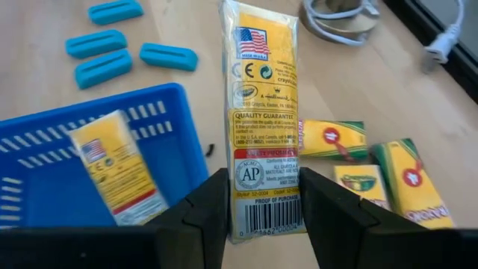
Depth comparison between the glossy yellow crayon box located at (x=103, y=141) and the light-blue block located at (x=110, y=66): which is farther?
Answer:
The light-blue block lies farther out.
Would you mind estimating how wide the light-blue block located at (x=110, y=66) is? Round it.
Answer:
It measures about 2 cm.
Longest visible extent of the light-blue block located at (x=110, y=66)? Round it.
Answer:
It's 6 cm long.
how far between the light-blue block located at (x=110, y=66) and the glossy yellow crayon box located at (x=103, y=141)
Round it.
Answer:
I get 11 cm.
